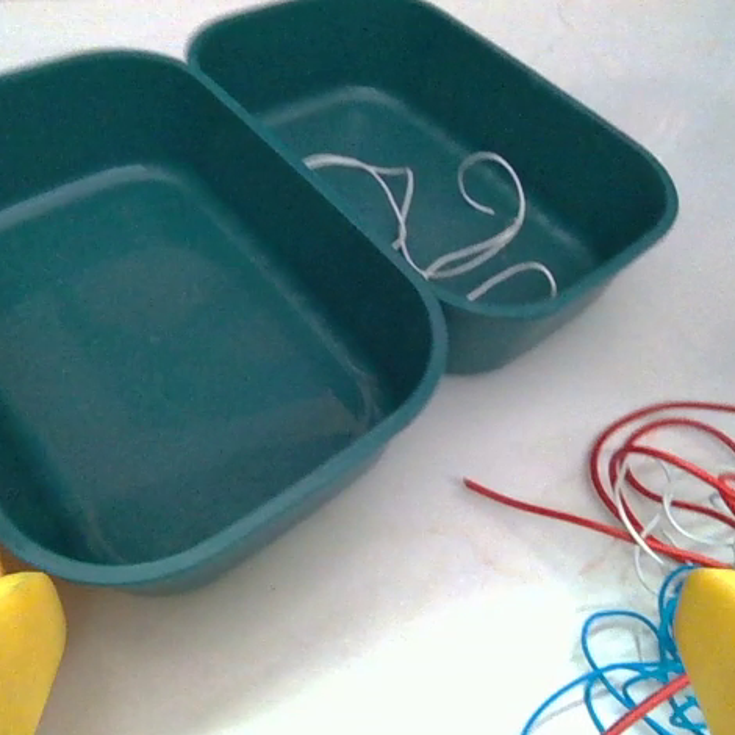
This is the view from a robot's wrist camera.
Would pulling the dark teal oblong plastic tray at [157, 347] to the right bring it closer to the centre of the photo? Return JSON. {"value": "yes"}
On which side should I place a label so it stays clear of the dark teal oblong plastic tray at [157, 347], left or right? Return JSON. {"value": "right"}
